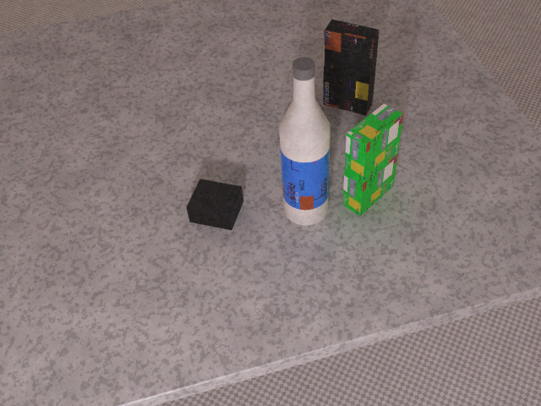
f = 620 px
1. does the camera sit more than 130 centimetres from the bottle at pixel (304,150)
No.
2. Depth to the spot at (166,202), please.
109.0 centimetres.
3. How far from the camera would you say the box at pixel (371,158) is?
95.8 centimetres.
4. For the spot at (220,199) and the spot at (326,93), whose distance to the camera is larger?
The spot at (326,93).
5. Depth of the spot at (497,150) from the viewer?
113.1 centimetres.
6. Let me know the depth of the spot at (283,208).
106.7 centimetres.
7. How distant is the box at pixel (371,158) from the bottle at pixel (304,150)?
11.7 centimetres.
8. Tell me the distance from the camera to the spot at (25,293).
98.3 centimetres.
